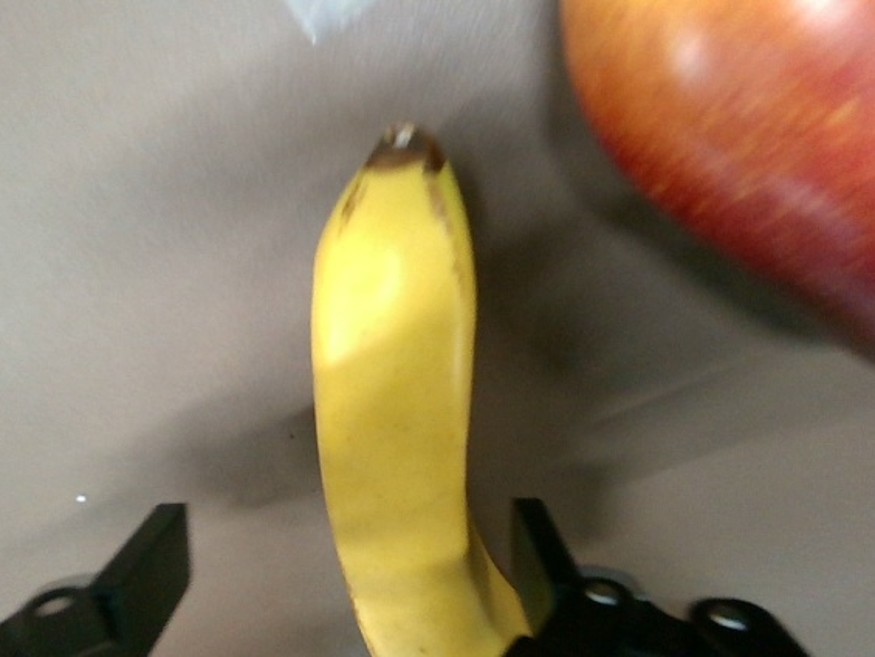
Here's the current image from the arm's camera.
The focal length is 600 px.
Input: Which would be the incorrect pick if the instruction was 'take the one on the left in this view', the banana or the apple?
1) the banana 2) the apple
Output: 2) the apple
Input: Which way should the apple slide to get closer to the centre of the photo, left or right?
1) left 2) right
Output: 1) left
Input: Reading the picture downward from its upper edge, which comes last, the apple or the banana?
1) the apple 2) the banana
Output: 2) the banana
